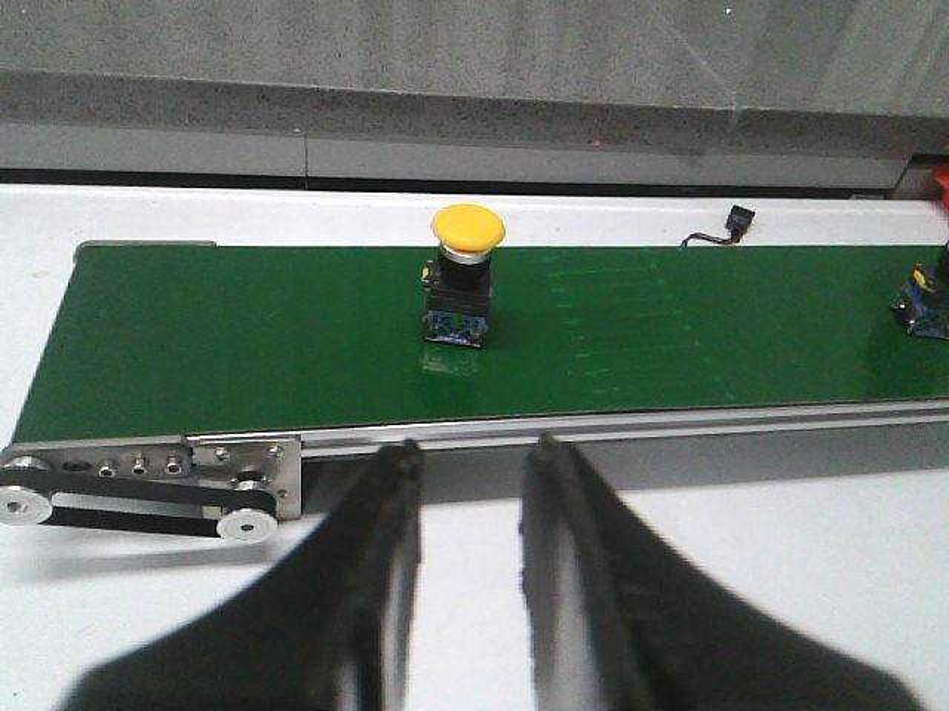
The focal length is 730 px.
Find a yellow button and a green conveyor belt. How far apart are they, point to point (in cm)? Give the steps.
Yellow button: at (466, 228), depth ≈ 37.7 cm
Green conveyor belt: at (180, 339), depth ≈ 39.1 cm
Gap in the image plane ≈ 16.4 cm
Depth gap = 39.1 - 37.7 = 1.4 cm
Straight-line distance = √(gap in the image plane² + depth gap²) = √(16.4² + 1.4²) = 16.5 cm
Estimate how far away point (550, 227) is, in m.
0.641
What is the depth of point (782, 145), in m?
0.677
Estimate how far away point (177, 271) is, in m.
0.431
